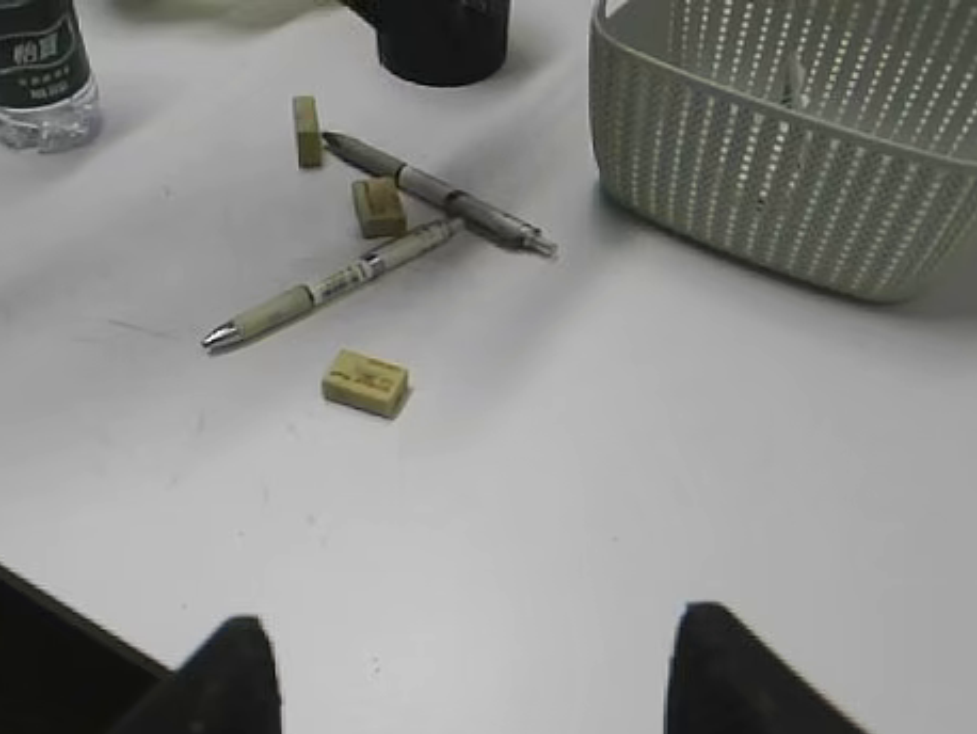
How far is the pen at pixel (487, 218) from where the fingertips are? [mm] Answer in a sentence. The distance separating the pen at pixel (487, 218) from the fingertips is 422 millimeters.
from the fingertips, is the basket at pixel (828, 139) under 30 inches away yes
